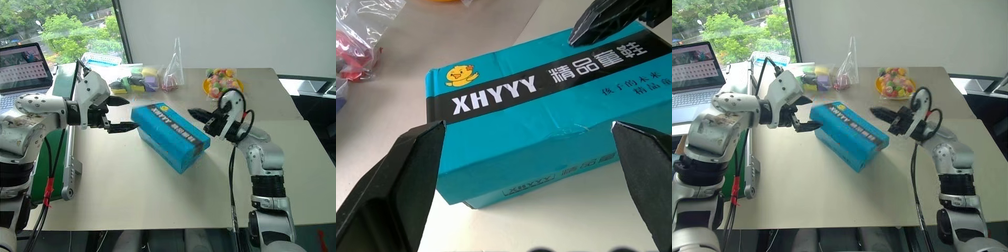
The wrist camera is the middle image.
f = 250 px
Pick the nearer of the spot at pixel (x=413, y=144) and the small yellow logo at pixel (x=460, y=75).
the spot at pixel (x=413, y=144)
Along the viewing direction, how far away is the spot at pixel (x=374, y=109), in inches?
approximately 14.4 inches
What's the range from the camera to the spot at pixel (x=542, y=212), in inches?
approximately 10.0 inches
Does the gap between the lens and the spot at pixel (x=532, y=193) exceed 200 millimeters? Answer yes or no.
yes
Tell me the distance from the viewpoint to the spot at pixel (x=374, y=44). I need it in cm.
approximately 32.3 centimeters
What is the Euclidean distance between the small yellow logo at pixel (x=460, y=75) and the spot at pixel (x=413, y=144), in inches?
approximately 6.6 inches
